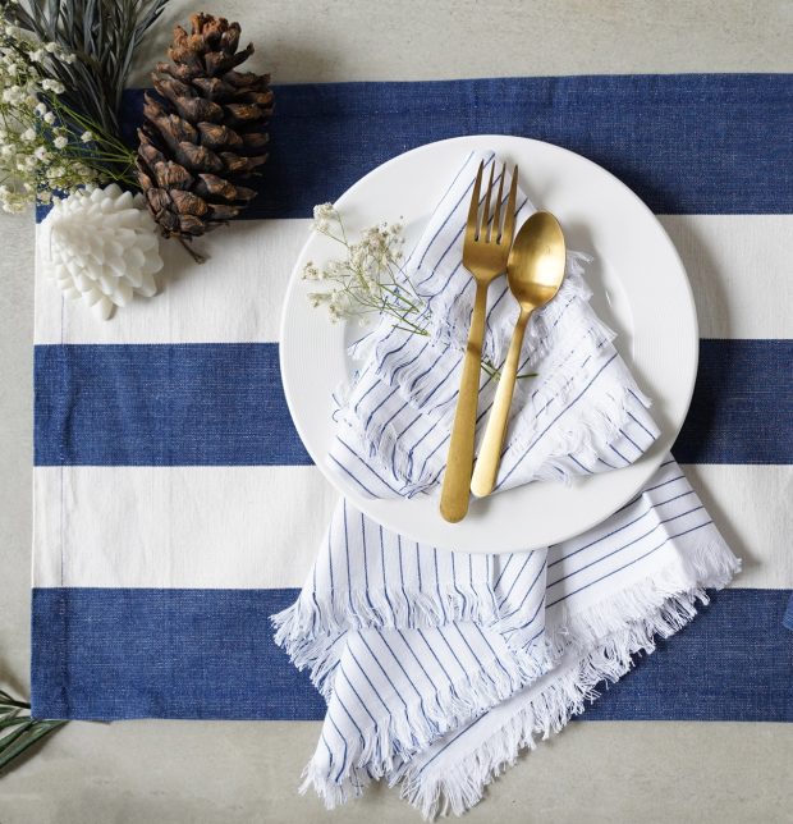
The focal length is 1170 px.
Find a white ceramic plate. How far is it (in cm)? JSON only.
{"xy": [618, 301], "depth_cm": 66.9}
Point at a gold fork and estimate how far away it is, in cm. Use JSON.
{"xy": [484, 273], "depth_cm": 65.3}
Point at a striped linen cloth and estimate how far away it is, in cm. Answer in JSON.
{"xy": [235, 463], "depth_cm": 72.2}
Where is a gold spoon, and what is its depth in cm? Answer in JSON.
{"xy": [530, 293], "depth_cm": 65.3}
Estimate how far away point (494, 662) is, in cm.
69.6
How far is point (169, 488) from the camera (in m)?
0.72
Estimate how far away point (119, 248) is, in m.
0.68
